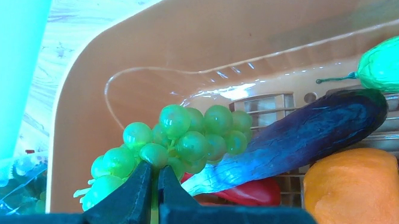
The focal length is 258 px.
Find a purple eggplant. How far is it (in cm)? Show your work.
Pixel: (299, 138)
Edges: (275, 122), (296, 168)
Span in pixels = √((296 - 275)² + (168 - 122)²) = 51 px
Actual span ≈ 4.0 cm
Distance = focal length · actual span / span in pixels = 258 · 4.0 / 51 = 20.2 cm
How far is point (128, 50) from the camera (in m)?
0.22
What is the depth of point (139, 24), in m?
0.19
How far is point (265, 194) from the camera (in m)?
0.21
